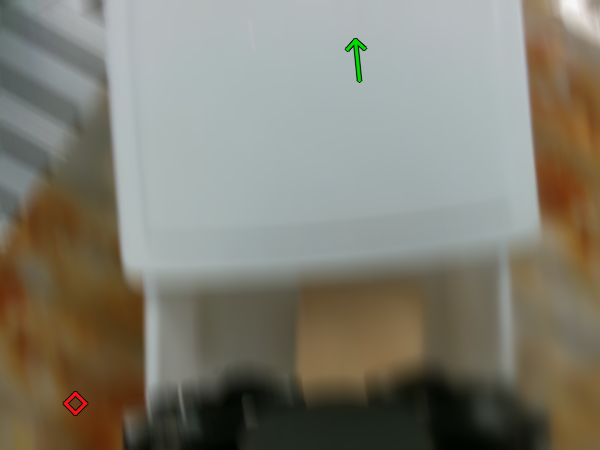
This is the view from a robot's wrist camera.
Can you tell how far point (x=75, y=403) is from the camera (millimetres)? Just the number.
426
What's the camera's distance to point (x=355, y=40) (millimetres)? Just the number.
226
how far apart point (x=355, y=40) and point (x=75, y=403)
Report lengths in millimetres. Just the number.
341
